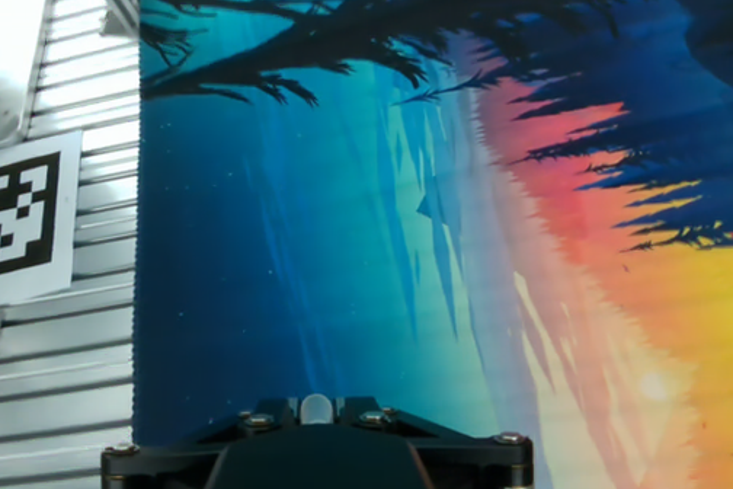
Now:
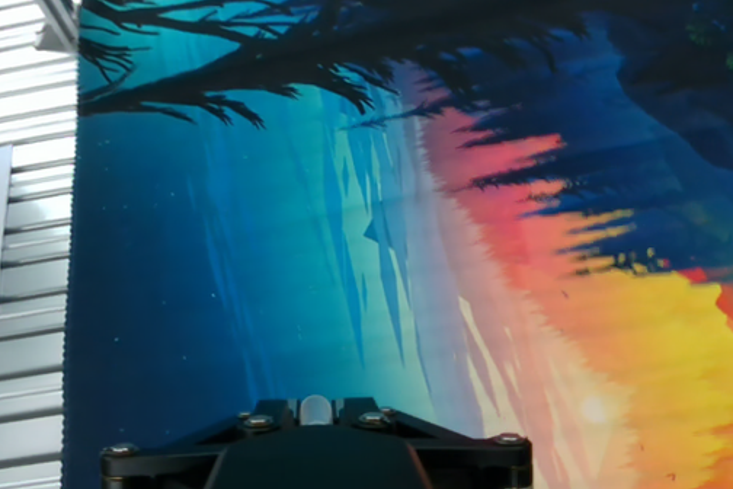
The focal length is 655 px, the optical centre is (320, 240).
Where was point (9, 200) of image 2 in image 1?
[80, 182]
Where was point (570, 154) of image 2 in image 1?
[633, 123]
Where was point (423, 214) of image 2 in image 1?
[478, 188]
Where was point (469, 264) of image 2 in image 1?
[524, 238]
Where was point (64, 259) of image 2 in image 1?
[132, 238]
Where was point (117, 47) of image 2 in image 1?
[176, 30]
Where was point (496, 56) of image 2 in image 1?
[556, 21]
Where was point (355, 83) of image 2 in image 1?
[409, 56]
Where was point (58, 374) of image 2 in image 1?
[129, 346]
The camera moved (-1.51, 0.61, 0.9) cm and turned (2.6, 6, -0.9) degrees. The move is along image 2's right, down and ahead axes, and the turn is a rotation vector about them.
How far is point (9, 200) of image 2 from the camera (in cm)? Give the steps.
Same point in image 1: (80, 182)
Lens distortion: small
With the camera's turn undone = (80, 182) rotated by (-2.6, -6, 0.9) degrees = (0, 205)
Shift in x = 0 − 9 = -9 px, too small to triangulate
Estimated depth ≈ 71.2 cm
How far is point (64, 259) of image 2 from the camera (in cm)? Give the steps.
Same point in image 1: (132, 238)
Lens distortion: small
With the camera's turn undone = (132, 238) rotated by (-2.6, -6, 0.9) degrees = (55, 265)
Shift in x = 55 − 64 = -9 px, too small to triangulate
Estimated depth ≈ 66.3 cm
